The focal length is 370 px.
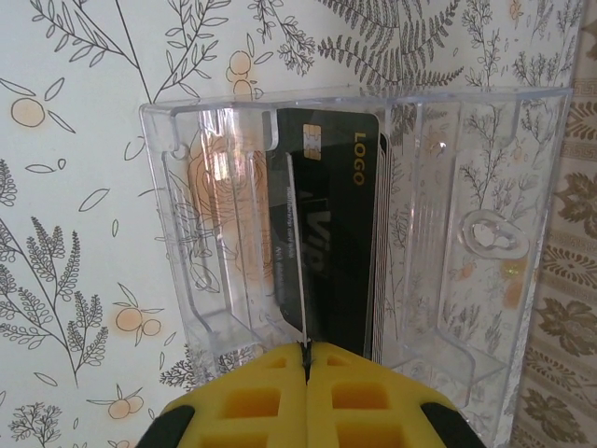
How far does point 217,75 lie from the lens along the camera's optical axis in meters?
0.146

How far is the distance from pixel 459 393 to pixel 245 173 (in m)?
0.309

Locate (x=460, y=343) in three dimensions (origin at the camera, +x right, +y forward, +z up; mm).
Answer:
(138, 313, -104)

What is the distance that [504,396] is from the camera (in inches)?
15.72

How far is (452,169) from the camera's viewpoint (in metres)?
0.236

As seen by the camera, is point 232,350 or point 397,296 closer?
point 232,350

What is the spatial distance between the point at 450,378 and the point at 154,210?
0.974ft

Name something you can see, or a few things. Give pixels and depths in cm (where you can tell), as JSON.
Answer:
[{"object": "clear tray", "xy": [522, 280]}, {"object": "thin card", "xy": [296, 252], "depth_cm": 13.7}, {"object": "black card", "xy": [340, 233], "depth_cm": 11.7}]

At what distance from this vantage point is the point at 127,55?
12.8cm

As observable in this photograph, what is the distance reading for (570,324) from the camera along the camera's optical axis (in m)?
0.379

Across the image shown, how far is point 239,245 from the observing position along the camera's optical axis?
0.174 metres

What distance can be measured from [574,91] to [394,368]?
0.277 metres

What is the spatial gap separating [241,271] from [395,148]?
10.9 centimetres

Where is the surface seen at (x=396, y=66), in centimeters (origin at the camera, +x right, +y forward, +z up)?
(5.0, 18.8, 8.2)

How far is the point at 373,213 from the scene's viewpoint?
0.344ft

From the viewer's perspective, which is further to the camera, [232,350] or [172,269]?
[232,350]

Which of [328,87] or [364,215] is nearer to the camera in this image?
[364,215]

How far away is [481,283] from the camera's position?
0.299 m
